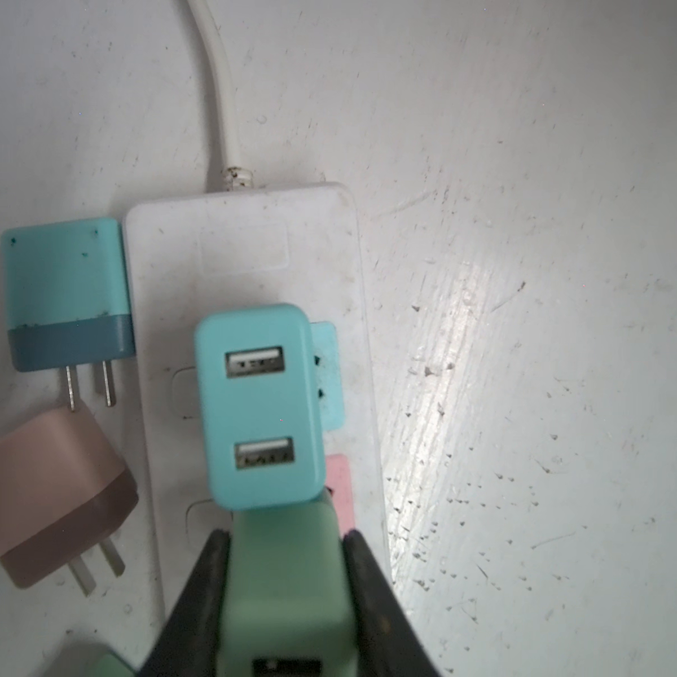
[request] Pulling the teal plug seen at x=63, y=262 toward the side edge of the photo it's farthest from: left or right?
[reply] right
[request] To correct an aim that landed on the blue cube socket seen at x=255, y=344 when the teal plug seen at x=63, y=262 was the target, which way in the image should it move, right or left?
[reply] left
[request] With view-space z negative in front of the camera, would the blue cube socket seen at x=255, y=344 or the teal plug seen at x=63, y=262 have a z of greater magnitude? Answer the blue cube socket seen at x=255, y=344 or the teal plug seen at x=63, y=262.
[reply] the teal plug
